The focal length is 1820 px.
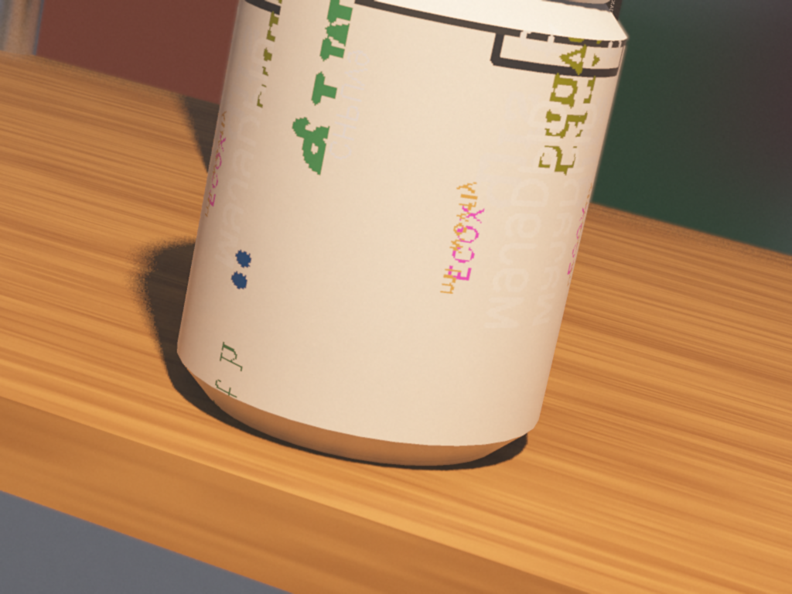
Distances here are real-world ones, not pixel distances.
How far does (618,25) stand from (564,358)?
4.09 inches

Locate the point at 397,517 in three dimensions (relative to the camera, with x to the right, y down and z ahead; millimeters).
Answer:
(0, 34, 278)

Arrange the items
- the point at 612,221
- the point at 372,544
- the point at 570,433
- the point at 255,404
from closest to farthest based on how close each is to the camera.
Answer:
the point at 372,544 < the point at 255,404 < the point at 570,433 < the point at 612,221

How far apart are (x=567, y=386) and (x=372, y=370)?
0.087 meters

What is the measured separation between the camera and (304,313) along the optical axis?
28.9 centimetres

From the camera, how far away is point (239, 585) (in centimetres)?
293.7

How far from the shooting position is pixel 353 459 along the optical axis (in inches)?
11.77

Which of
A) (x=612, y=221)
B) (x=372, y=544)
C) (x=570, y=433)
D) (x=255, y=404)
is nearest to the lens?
(x=372, y=544)

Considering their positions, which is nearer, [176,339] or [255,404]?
[255,404]

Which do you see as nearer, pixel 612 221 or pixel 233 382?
pixel 233 382

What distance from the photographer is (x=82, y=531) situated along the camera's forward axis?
118.77 inches

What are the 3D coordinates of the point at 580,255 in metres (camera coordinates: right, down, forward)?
(0.050, -0.011, 0.497)

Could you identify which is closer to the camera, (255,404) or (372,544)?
(372,544)

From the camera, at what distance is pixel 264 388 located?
0.294 m

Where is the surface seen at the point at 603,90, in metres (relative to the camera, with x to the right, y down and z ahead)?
(0.034, -0.034, 0.296)

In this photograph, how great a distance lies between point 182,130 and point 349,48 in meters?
0.286

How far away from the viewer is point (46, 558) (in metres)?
2.885

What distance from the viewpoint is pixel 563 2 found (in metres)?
0.287

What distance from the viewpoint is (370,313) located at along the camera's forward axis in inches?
11.31

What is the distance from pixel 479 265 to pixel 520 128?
0.023 meters

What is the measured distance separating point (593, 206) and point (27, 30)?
212mm

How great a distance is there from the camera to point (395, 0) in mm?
277
